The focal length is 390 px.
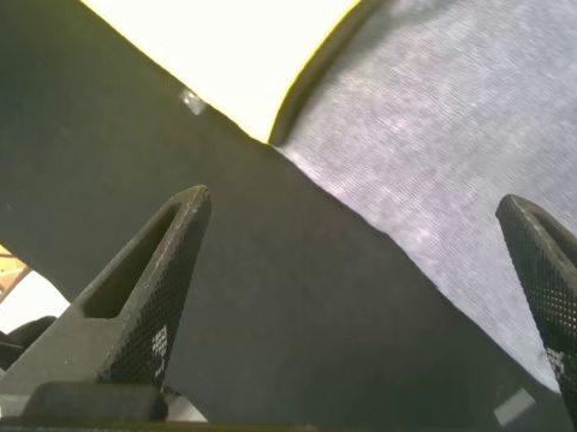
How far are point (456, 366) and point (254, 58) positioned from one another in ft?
0.837

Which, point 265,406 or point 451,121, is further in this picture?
point 265,406

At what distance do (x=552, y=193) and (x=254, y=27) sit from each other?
218 millimetres

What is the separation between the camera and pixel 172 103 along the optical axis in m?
0.273

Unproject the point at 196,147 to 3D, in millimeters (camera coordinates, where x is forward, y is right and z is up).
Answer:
(275, -62, 47)

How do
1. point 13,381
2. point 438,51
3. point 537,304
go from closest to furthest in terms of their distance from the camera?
point 13,381 < point 537,304 < point 438,51

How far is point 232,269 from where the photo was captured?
284mm

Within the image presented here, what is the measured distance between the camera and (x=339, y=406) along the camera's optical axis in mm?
289

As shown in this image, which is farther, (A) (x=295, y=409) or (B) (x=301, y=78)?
(A) (x=295, y=409)

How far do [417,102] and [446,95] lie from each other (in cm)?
1.9

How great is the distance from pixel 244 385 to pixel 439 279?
0.164 metres

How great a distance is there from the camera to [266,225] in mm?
277

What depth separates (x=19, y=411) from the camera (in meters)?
0.066

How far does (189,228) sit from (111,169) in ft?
0.666

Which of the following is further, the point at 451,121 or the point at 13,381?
the point at 451,121

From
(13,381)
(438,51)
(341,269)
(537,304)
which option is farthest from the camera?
(341,269)

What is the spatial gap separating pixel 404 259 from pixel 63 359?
232 millimetres

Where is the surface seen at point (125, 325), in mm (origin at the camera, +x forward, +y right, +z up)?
(77, -31, -21)

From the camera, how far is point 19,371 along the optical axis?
7.0cm

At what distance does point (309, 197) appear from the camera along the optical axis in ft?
0.888

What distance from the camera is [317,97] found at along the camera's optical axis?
251mm

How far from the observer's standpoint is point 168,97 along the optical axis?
272mm

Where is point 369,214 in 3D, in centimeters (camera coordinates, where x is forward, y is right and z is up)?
(25.1, 5.3, 0.1)
